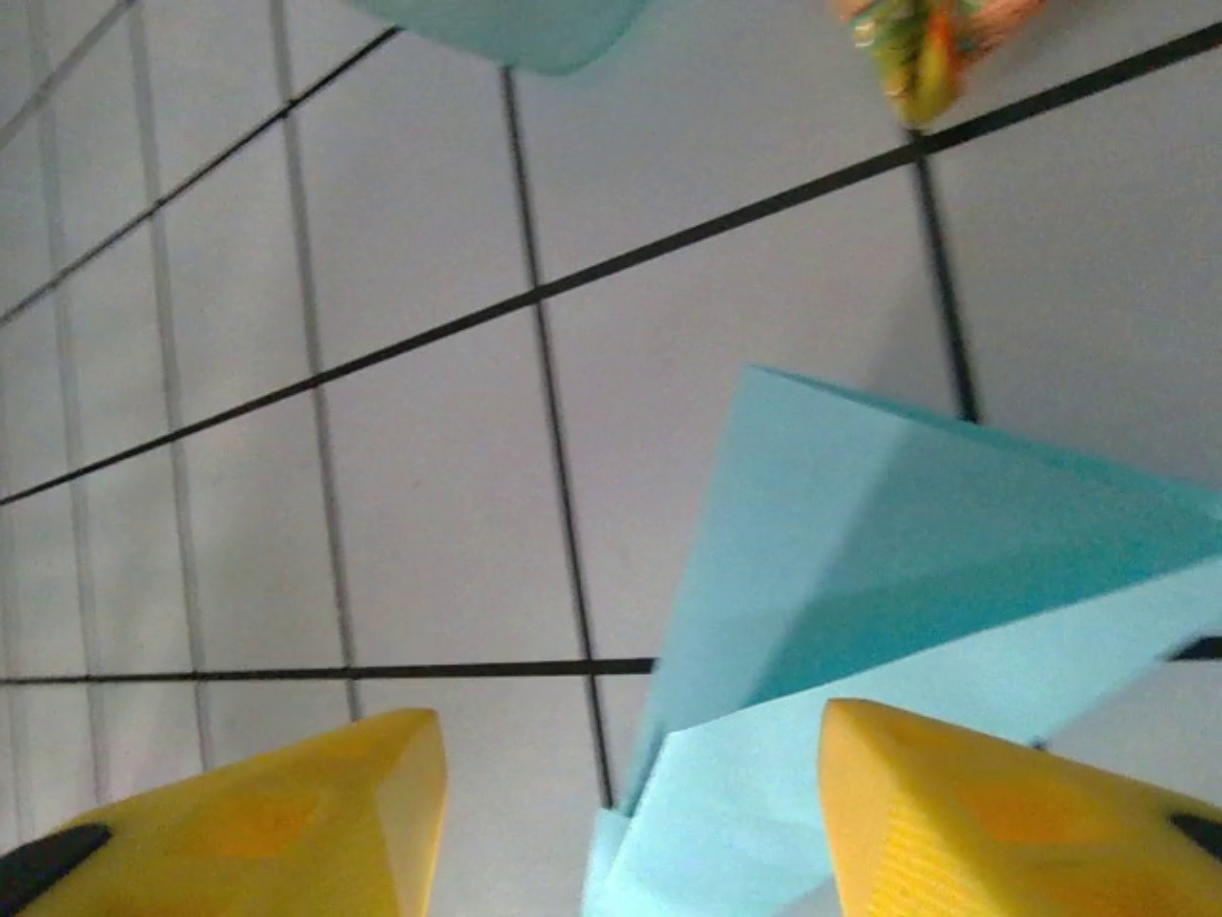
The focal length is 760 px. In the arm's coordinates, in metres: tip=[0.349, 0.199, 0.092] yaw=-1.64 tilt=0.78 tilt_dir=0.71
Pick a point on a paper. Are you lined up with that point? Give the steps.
Paper: pixel (940, 568)
Spot straight below the gripper: (837, 647)
Gap right in the image ≈ 0.021 m
Gap up in the image ≈ 0.016 m
Image right, in the arm's axes = (cos(yaw), sin(yaw)) = (cos(-1.64), sin(-1.64)) = (-0.069, -0.998)
Image up, in the arm's axes = (-sin(yaw), cos(yaw)) = (0.998, -0.069)
Move = gap right × image right + gap up × image up = 0.021 × (-0.069, -0.998) + 0.016 × (0.998, -0.069) = (0.015, -0.022) m
Target = tip + move = (0.349, 0.199) + (0.015, -0.022) = (0.364, 0.177) m
Distance to move = √(0.015² + (-0.022)²) = 0.027 m
Lined up (within 0.02 m)? 0.027 ≥ 0.02, so no
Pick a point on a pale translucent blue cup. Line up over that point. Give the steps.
Pale translucent blue cup: pixel (545, 37)
Spot straight below the gripper: (837, 647)
Gap right in the image ≈ -0.054 m
Gap up in the image ≈ 0.140 m
Image right, in the arm's axes = (cos(yaw), sin(yaw)) = (cos(-1.64), sin(-1.64)) = (-0.069, -0.998)
Image up, in the arm's axes = (-sin(yaw), cos(yaw)) = (0.998, -0.069)
Move = gap right × image right + gap up × image up = -0.054 × (-0.069, -0.998) + 0.140 × (0.998, -0.069) = (0.143, 0.044) m
Target = tip + move = (0.349, 0.199) + (0.143, 0.044) = (0.492, 0.243) m
Distance to move = √(0.143² + 0.044²) = 0.150 m
Lined up to begin with (within 0.02 m)? 0.150 ≥ 0.02, so no
